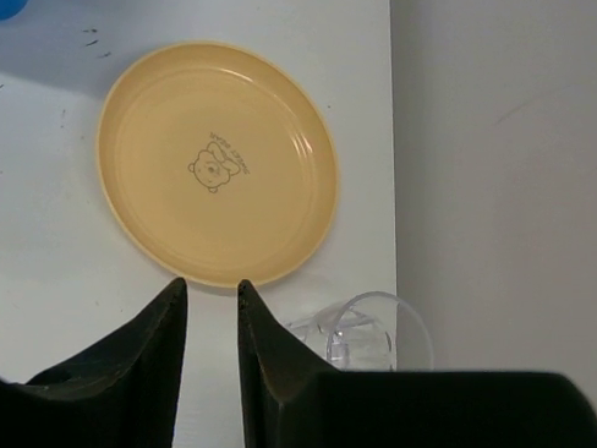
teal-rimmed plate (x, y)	not in this picture
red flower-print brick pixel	red flower-print brick not found
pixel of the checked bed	no checked bed in view
object width the tan-orange round plate at (215,163)	19.7 cm
